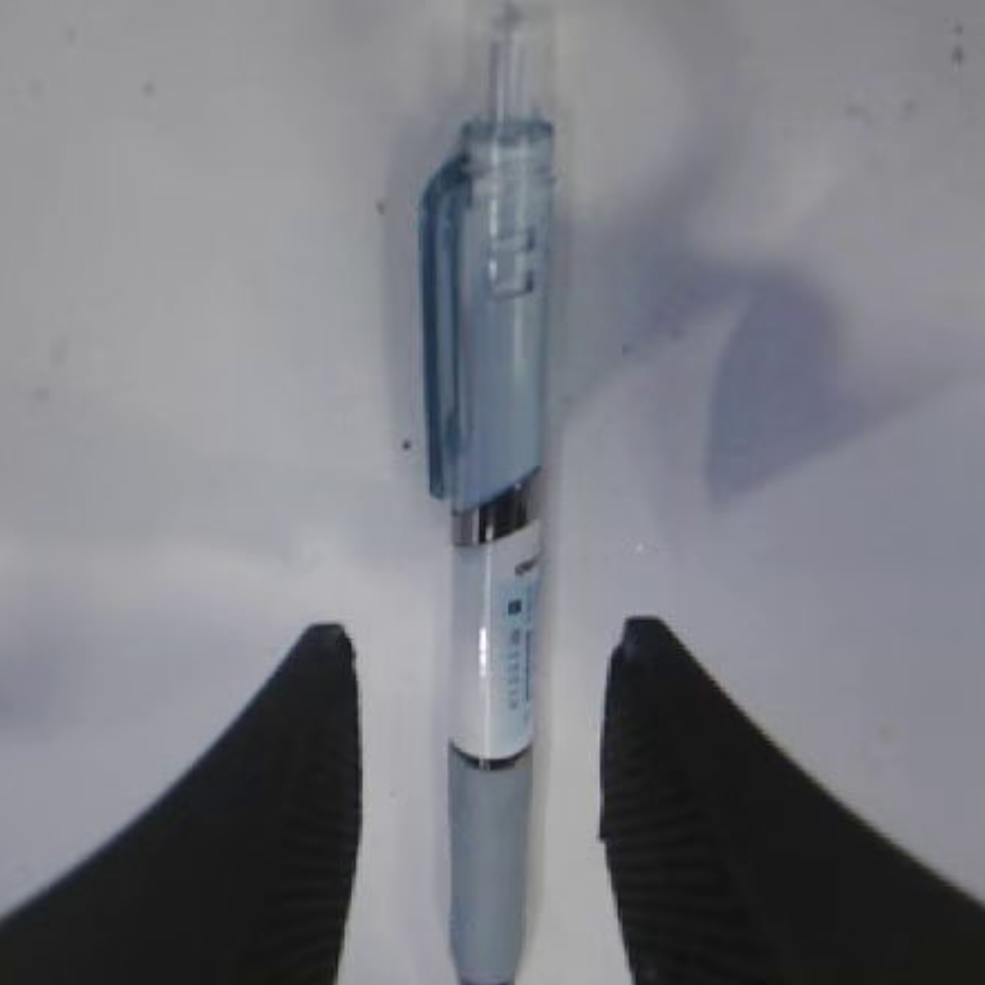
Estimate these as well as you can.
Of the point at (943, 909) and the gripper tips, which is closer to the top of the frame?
the gripper tips

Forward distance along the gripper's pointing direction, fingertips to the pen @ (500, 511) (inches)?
0.9

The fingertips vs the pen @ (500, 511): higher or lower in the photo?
lower

